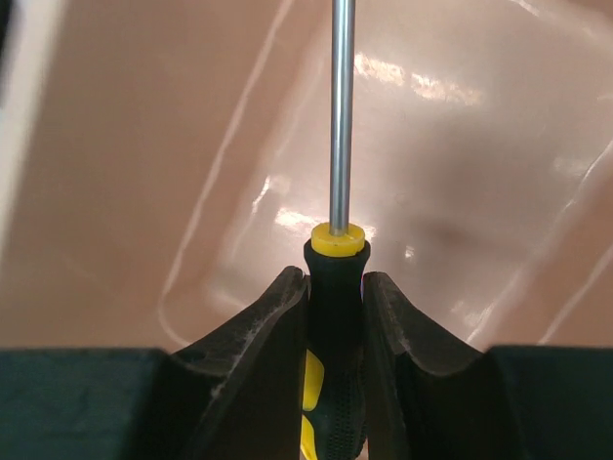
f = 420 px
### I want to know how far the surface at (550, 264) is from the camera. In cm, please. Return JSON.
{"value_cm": 21.3}

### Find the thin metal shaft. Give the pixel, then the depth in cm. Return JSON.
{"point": [341, 113], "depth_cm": 11.7}

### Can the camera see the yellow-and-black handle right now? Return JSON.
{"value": true}

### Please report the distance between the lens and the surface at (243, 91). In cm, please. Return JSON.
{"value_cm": 20.5}

